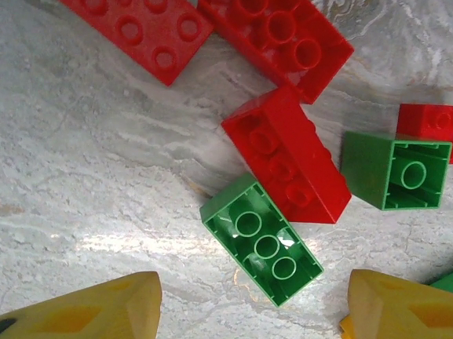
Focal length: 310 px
Would light from a torch held at the small red brick at <437, 127> have to travel right or left across the picture to reach the upturned green brick at <262, 238>?
1) right
2) left
Answer: 2
If the upturned green brick at <262, 238> and the square green brick at <396, 172> were packed in a box in reverse order from how the photo shows them, which side would the square green brick at <396, 172> be on, left or right?
1) left
2) right
Answer: 1
Should an alarm that triggers when the square green brick at <396, 172> is left of the gripper in the camera view stay silent?
1) yes
2) no
Answer: 1
With y pointing up, when moving the mouse from the small red brick at <437, 127> to the upturned green brick at <262, 238>, is the vertical offset positive or negative?
1) negative
2) positive
Answer: 1
